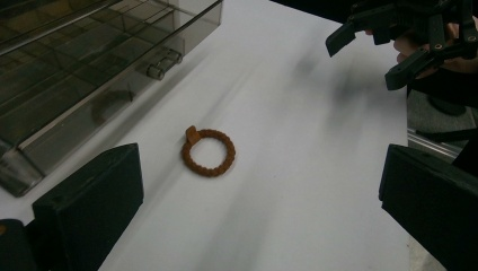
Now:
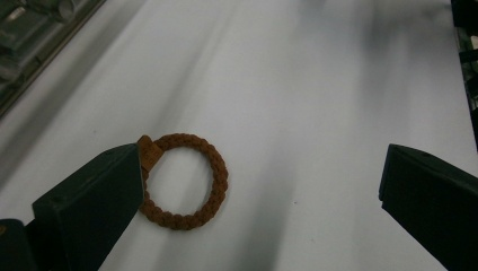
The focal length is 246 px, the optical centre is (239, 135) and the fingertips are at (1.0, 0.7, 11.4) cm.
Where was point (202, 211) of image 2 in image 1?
[218, 167]
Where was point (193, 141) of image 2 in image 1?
[218, 134]
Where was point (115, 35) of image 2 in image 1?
[181, 78]
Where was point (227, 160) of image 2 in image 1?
[236, 146]
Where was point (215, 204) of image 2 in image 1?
[226, 165]
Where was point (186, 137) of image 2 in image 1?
[215, 131]
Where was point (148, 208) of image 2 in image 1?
[189, 161]
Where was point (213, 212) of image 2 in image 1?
[224, 169]
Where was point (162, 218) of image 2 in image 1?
[196, 167]
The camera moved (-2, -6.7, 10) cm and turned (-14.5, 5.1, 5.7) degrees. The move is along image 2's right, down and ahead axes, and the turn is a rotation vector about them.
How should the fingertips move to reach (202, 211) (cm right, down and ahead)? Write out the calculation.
Same point in image 1: (218, 167)
Lens distortion: small
Without the rotation = (218, 167) rotated by (14.5, -5.1, -5.7) degrees = (196, 108)
Parallax in y = 108 - 211 = -103 px
Pixels from centre = 108 - 135 = -27 px
Depth = (focal length * move down - pixels from centre * move ahead) / parallax = (246 * (-6.7) - (-27) * 10) / (-103) = (-1648.2 - (-270)) / (-103) = -1378.2 / (-103) = 13.4 cm
Right of the camera = (x - centre x) * depth / focal length = (202 - 239) * 13.4 / 246 = -2.0 cm
Down from the camera = (y - centre y) * depth / focal length = (211 - 135) * 13.4 / 246 = 4.1 cm
Offset = (right, down, depth) - fingertips = (-2.0, 4.1, 13.4) - (1.0, 0.7, 11.4) = (-3.0, 3.4, 2.0) cm
Between the fingers? no
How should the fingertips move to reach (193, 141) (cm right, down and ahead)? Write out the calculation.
Same point in image 1: (218, 134)
Lens distortion: small
Without the rotation = (218, 134) rotated by (14.5, -5.1, -5.7) degrees = (191, 73)
Parallax in y = 73 - 141 = -68 px
Pixels from centre = 73 - 135 = -62 px
Depth = (focal length * move down - pixels from centre * move ahead) / parallax = (246 * (-6.7) - (-62) * 10) / (-68) = (-1648.2 - (-620)) / (-68) = -1028.2 / (-68) = 15.1 cm
Right of the camera = (x - centre x) * depth / focal length = (193 - 239) * 15.1 / 246 = -2.8 cm
Down from the camera = (y - centre y) * depth / focal length = (141 - 135) * 15.1 / 246 = 0.4 cm
Offset = (right, down, depth) - fingertips = (-2.8, 0.4, 15.1) - (1.0, 0.7, 11.4) = (-3.8, -0.3, 3.7) cm
Between the fingers? no
